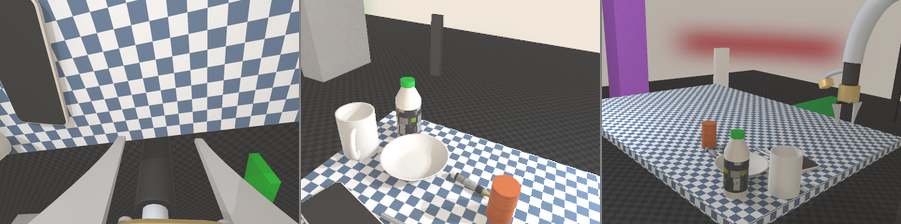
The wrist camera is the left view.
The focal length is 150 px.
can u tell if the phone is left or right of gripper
left

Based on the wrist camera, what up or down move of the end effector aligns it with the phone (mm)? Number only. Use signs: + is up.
45

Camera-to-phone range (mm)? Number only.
178

